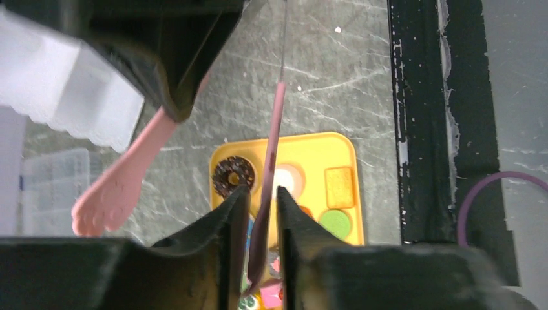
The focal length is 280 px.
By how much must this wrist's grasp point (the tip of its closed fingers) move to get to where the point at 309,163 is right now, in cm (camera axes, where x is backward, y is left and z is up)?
(-26.1, -5.9, 0.7)

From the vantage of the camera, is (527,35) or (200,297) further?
(527,35)

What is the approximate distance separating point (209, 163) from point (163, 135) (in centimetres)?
28.5

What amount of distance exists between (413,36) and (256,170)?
11.72 inches

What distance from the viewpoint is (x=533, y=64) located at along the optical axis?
35.2 cm

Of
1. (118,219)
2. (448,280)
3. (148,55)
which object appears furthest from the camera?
(118,219)

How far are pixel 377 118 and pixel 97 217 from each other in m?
0.359

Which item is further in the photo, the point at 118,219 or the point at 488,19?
the point at 488,19

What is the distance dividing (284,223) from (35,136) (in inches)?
26.71

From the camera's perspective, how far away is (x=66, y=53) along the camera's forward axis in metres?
0.379

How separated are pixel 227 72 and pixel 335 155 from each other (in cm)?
22.5

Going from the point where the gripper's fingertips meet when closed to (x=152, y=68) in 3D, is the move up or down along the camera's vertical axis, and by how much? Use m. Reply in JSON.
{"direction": "up", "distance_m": 0.053}

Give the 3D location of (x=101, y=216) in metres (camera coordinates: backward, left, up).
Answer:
(-0.147, 0.091, -0.031)

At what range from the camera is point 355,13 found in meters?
0.422

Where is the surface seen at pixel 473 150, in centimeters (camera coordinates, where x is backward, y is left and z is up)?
(-35.7, -25.9, 0.9)

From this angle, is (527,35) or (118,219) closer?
(118,219)

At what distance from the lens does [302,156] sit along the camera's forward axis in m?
0.415

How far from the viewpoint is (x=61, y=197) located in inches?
18.82

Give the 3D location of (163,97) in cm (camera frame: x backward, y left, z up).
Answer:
(-14.1, 5.6, 3.0)

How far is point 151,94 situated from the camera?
14.3 centimetres

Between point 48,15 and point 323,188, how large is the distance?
0.368 m

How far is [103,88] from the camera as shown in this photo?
0.523 meters

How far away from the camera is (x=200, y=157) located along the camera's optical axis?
460 mm

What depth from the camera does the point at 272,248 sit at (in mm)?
386

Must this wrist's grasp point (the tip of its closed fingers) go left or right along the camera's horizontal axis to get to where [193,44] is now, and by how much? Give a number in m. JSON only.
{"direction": "left", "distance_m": 0.033}

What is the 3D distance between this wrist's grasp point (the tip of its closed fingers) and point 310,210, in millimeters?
268

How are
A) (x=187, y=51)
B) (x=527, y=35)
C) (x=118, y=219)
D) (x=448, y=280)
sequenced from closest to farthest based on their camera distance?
1. (x=448, y=280)
2. (x=187, y=51)
3. (x=118, y=219)
4. (x=527, y=35)
